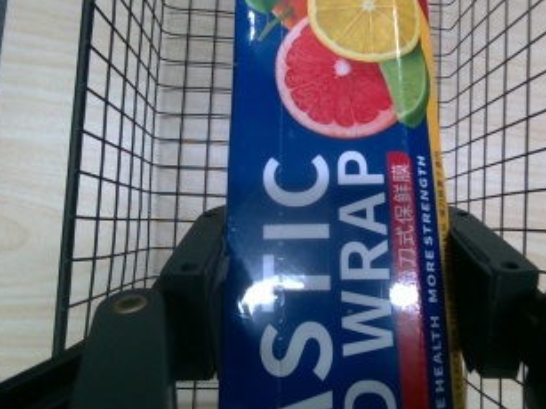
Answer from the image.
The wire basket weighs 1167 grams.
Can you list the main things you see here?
A printed box, a black wire basket, black gripper fingers and a pale wood-grain surface.
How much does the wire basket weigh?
The wire basket weighs 1167 grams.
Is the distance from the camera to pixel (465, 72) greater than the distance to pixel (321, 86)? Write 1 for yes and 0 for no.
1
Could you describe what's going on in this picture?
A black gripper has its fingers on either side of a blue box decorated with citrus fruit and large white lettering. Behind it is a black wire mesh basket resting on a light wood-grain surface.
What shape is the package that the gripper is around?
It is a long rectangular box.
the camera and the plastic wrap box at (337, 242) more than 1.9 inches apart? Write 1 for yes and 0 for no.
1
